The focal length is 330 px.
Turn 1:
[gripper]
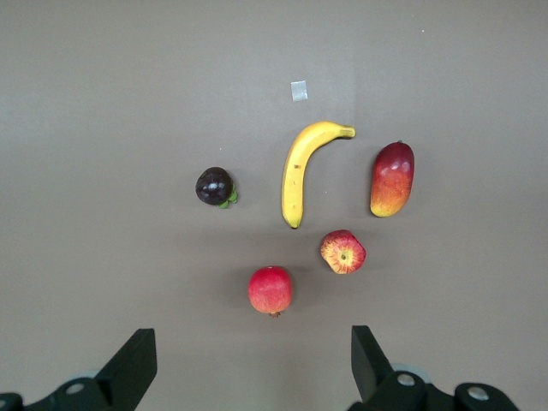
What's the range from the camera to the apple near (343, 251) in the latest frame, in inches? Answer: Close to 20.6 inches.
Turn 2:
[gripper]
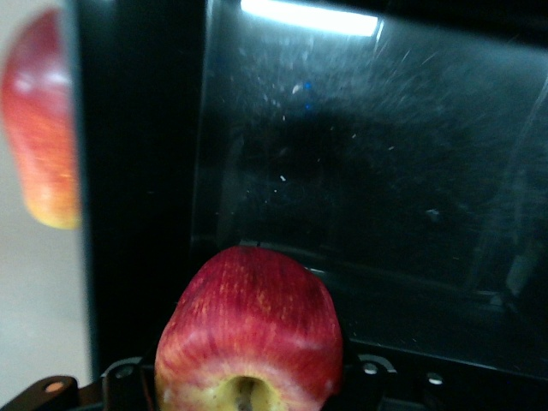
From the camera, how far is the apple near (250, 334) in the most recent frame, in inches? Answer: It's about 4.2 inches away.
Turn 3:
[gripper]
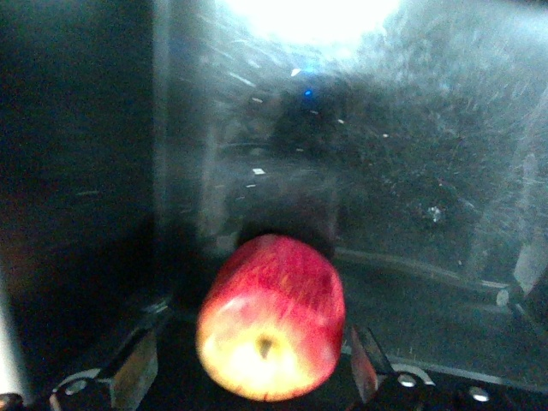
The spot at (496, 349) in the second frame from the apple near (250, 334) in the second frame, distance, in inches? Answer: approx 8.5 inches
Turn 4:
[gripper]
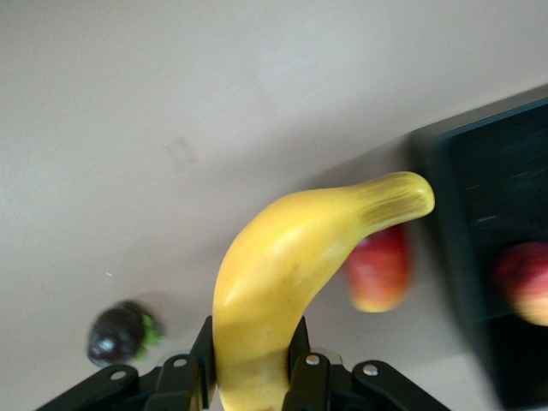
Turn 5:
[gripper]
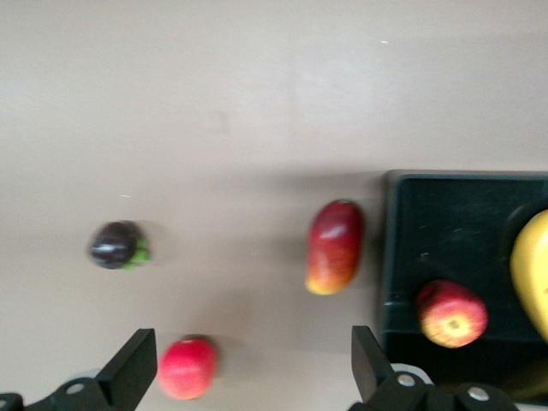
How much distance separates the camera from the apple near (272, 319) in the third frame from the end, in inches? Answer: It's roughly 5.4 inches from the lens.
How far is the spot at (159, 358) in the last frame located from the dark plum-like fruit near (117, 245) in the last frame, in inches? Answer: The distance is about 8.2 inches.
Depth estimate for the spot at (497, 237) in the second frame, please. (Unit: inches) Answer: Maybe 8.0 inches.
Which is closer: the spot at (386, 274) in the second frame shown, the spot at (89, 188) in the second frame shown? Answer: Looks like the spot at (89, 188) in the second frame shown.
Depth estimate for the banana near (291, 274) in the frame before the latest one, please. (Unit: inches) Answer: I'd say 5.3 inches.
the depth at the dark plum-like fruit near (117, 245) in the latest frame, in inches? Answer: 16.4 inches from the camera.
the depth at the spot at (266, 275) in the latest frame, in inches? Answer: Somewhere near 17.8 inches.
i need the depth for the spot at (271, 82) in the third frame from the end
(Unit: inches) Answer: Somewhere near 6.2 inches.
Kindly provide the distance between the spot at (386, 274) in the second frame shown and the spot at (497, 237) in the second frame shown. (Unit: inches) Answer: Approximately 2.8 inches.
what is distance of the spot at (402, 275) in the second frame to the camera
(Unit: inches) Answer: Approximately 8.6 inches.
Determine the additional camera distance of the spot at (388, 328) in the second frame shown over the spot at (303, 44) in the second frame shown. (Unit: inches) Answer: The spot at (388, 328) in the second frame shown is 2.6 inches farther back.
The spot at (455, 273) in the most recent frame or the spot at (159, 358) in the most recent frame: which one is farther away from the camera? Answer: The spot at (159, 358) in the most recent frame, I'd say.
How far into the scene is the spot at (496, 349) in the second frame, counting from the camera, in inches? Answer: Close to 9.2 inches.
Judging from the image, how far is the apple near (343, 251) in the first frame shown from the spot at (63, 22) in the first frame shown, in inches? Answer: approx 23.2 inches
